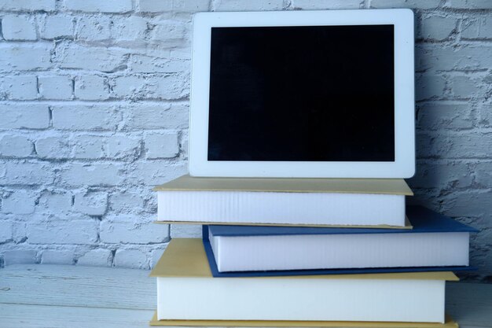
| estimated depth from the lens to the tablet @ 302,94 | 29.1 in |
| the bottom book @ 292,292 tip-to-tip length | 10.4 in |
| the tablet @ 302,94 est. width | 9.6 in |
